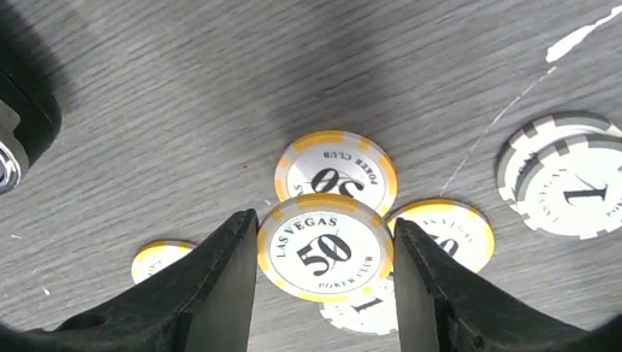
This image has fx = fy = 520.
From where the camera sits, does point (472, 306) lie nearer than point (317, 64)? Return a boolean. True
From where the camera sits, does point (527, 175) lie nearer than point (418, 324)? Return a boolean. False
From where the camera sits, does point (0, 244) lie nearer than point (248, 247)? Return a boolean. False
Estimate the camera's range to point (591, 5). From the look of it, point (591, 5) is 12.7 cm from the camera.
If you measured straight from point (418, 324) to point (472, 306) with a ruler, what would you get? The estimated distance from point (472, 306) to point (418, 324) is 1.7 cm.
Let me check the distance from point (591, 5) to point (248, 247). Point (591, 5) and point (248, 247) are 10.5 cm apart.
